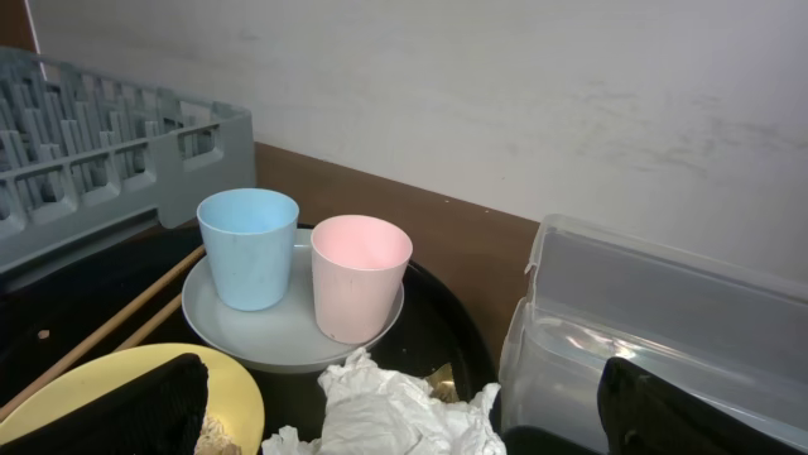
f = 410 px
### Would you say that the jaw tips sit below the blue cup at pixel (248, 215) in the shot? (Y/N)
Y.

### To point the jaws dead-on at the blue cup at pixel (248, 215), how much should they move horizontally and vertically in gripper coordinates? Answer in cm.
The gripper should go 13.3 cm left and 6.7 cm down.

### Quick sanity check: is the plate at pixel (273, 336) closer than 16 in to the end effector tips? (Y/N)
Y

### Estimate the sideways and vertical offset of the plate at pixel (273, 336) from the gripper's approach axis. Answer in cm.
The alignment correction needed for the plate at pixel (273, 336) in the tool frame is 10.4 cm left and 14.7 cm down.

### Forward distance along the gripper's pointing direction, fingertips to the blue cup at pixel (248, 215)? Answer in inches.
Still 9.9 in.

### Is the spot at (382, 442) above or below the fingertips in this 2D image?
In the 2D image, the spot at (382, 442) is below the fingertips.

